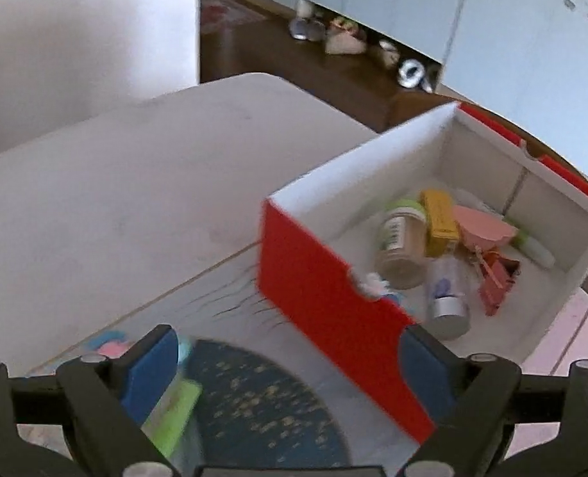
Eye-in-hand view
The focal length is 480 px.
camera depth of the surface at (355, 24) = 229.5 cm
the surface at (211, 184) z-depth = 49.2 cm
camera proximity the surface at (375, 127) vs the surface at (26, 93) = the surface at (26, 93)
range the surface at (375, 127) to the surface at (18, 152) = 158.2 cm
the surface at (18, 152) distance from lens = 49.5 cm
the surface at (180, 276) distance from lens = 40.8 cm
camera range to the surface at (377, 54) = 224.3 cm
